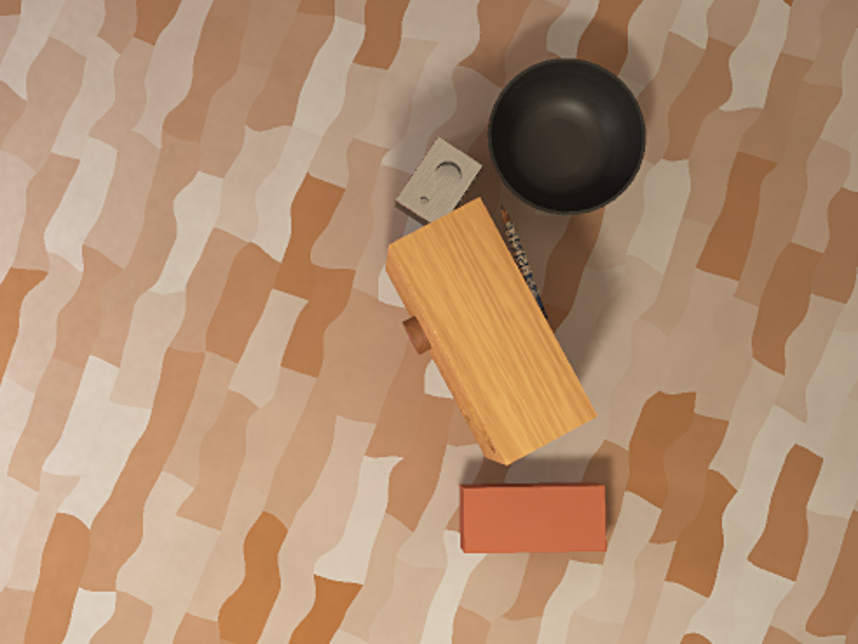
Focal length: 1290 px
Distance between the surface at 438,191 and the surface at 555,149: 0.119 metres
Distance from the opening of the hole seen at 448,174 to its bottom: 0.016 metres
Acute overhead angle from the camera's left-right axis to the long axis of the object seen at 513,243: 70°
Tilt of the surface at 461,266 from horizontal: 0°
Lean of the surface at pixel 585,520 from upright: 90°
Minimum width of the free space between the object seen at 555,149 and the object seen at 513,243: 0.023 metres
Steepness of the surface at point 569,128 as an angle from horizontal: 2°
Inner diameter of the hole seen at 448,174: 0.023 metres
